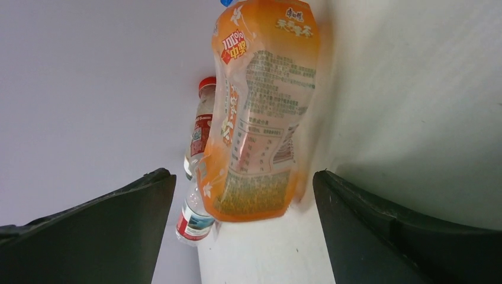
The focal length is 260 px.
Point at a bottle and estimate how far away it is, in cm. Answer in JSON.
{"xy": [196, 221], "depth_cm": 41.0}
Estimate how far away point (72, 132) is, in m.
0.403
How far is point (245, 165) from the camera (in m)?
0.151
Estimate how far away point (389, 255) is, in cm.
7.2
